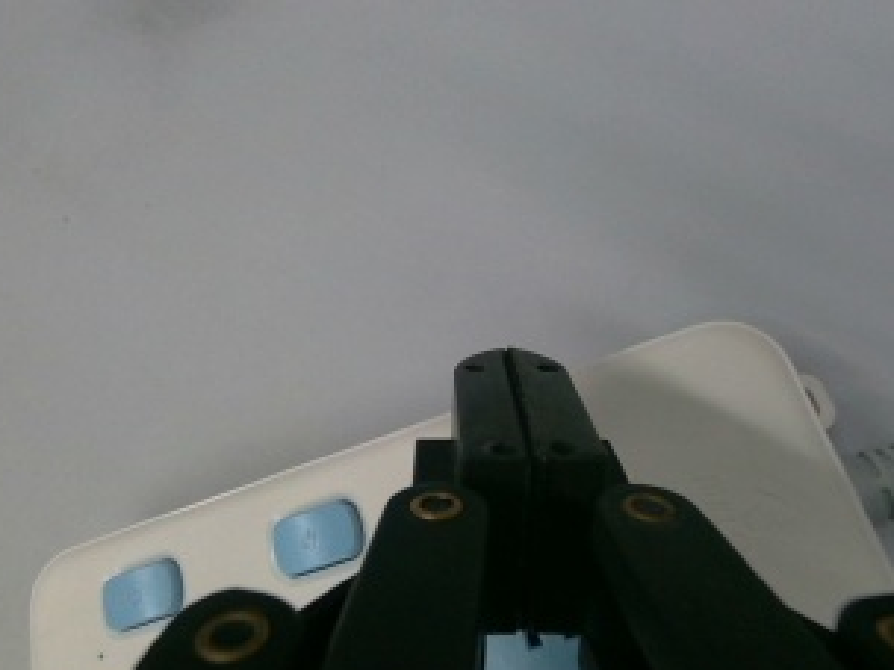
In the camera's frame, with x right, y down, z forward, what is the (x, y, z) position of the blue button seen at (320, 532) in centimetres? -> (-2.2, 3.4, 12.2)
What translation vector, in centimetres, points from the camera to the power strip? Axes: x right, y down, z forward. -> (4.5, 0.9, 10.7)
